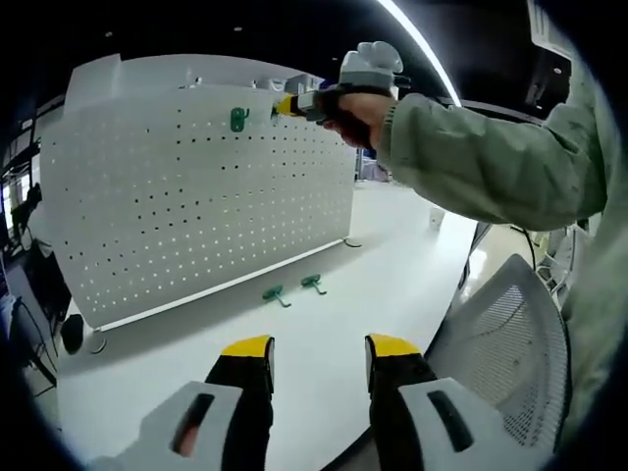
What margin of depth does the spot at pixel (349, 213) have over the spot at pixel (382, 263), in centimeters? Use a full sentence. Seen from the camera, the spot at pixel (349, 213) lies further off than the spot at pixel (382, 263) by about 9.8cm.
Is the spot at pixel (332, 261) at less than 25cm from the camera? No.
In terms of depth, which comes first from the camera: the spot at pixel (316, 337) or the spot at pixel (487, 185)? Use a full sentence. The nearer to the camera, of the spot at pixel (316, 337) and the spot at pixel (487, 185), is the spot at pixel (487, 185).
